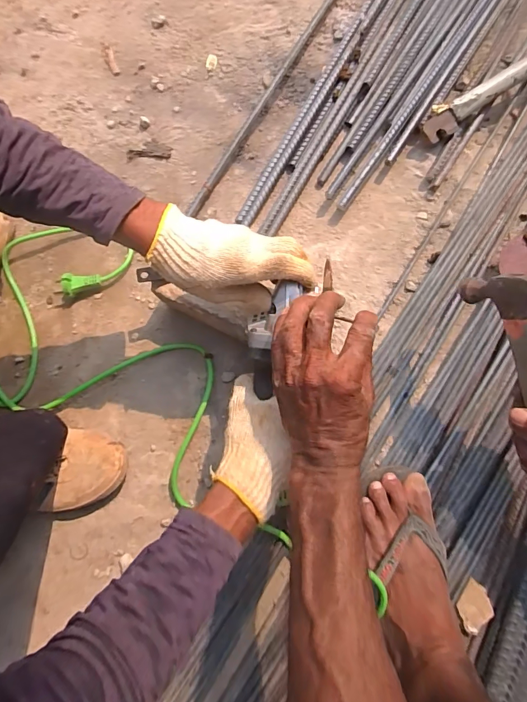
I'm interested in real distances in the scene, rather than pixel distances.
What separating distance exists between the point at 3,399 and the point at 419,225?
0.65 m

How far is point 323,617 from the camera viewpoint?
0.28m

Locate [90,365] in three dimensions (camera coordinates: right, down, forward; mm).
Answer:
(-239, 14, 559)

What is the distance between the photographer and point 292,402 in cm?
33.8

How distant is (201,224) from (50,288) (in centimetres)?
33.8

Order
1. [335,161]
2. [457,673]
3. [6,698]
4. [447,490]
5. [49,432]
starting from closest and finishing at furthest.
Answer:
[6,698]
[457,673]
[49,432]
[447,490]
[335,161]

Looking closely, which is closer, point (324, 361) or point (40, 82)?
point (324, 361)

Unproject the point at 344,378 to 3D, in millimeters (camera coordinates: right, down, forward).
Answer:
(63, 18, 310)

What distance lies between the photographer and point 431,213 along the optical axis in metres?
0.59

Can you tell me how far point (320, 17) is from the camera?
1.983 ft

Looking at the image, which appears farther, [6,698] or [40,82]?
[40,82]

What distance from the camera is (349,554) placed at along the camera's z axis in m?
0.30

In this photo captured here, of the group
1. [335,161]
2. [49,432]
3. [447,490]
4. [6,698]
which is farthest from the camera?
[335,161]

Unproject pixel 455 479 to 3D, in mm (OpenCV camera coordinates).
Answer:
(241, 155, 521)

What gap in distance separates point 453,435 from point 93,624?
432mm

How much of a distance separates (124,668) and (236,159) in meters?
0.60

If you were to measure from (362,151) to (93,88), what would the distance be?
0.46m

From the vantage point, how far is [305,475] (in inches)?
13.16

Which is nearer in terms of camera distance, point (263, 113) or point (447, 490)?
point (447, 490)

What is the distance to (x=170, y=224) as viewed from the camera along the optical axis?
0.36 metres

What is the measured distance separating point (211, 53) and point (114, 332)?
1.620ft

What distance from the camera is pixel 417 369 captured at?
0.55 metres

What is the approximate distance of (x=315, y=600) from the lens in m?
0.29
